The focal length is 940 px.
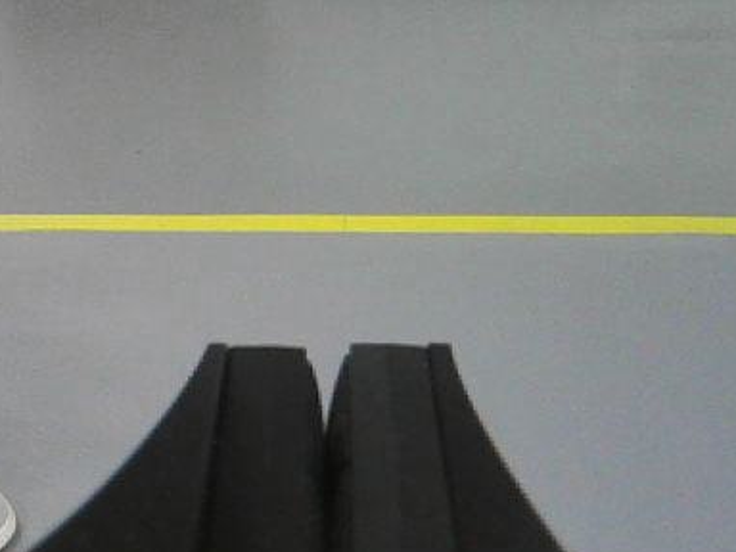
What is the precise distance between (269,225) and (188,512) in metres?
1.656

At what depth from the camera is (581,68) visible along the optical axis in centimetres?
224.3

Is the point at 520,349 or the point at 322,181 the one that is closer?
the point at 520,349

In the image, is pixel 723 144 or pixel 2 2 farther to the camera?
pixel 2 2

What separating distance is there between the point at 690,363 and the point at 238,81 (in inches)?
49.68

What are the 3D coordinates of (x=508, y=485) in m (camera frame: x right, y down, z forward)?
(0.015, 0.023, 0.109)

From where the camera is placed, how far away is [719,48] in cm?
230.3

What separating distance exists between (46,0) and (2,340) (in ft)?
5.075

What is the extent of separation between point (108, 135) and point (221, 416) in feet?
6.637

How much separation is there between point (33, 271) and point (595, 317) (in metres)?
0.941

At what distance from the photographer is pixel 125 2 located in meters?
2.663

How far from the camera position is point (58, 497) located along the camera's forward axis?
125.3cm

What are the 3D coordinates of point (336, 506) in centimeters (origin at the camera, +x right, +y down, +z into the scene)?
(-0.3, 2.4, 10.3)

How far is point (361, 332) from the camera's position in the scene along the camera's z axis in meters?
1.481

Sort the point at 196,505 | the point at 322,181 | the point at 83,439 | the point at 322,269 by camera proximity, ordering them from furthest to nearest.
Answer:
the point at 322,181 → the point at 322,269 → the point at 83,439 → the point at 196,505

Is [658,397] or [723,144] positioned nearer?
[658,397]

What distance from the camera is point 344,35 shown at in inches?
95.74

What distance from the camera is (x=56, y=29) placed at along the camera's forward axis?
8.248ft

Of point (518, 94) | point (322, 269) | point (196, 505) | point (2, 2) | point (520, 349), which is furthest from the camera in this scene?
point (2, 2)

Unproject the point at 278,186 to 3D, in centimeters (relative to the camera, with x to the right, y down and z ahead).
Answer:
(-17.5, -17.3, 184.5)

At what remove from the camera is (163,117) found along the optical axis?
6.867 feet

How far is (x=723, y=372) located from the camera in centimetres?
141.4

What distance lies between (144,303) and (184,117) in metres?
0.665
